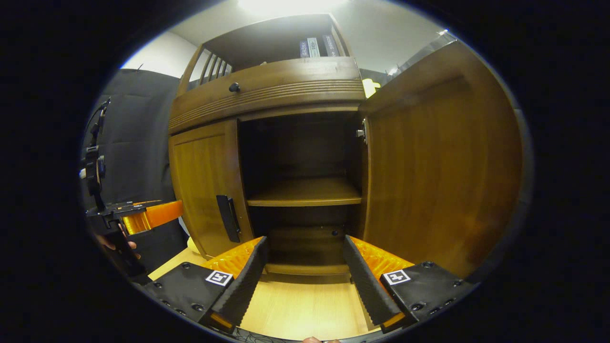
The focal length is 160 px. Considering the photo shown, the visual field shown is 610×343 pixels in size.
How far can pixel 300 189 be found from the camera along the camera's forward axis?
1.519 feet

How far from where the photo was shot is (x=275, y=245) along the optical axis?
57.4 cm

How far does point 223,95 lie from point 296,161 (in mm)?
449

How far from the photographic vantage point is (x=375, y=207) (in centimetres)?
26.0

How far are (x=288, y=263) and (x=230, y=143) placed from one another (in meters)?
0.473

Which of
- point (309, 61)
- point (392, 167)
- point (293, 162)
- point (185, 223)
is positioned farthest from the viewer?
point (293, 162)

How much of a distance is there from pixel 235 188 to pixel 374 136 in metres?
0.324

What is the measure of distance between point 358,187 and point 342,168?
300mm

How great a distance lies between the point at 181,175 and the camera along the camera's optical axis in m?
0.344

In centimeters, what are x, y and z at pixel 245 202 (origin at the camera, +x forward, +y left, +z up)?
(34.3, 14.7, -7.4)

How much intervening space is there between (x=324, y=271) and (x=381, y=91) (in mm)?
553

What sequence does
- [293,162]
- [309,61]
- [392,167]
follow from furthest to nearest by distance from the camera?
[293,162], [309,61], [392,167]

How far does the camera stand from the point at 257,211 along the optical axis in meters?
0.423

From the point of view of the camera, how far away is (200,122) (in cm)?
30.6

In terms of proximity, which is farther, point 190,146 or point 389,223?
point 190,146

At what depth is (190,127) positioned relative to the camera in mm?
315

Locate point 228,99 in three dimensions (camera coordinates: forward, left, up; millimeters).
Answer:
(293, 189, 208)

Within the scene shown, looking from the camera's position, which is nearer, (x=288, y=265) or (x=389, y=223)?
(x=389, y=223)

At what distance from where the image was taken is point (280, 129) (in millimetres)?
650

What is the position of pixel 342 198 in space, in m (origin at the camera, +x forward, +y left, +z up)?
(0.346, -0.085, -0.062)

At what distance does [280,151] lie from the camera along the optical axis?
2.206ft

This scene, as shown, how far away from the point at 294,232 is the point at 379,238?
506 millimetres

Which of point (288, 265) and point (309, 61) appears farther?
point (288, 265)
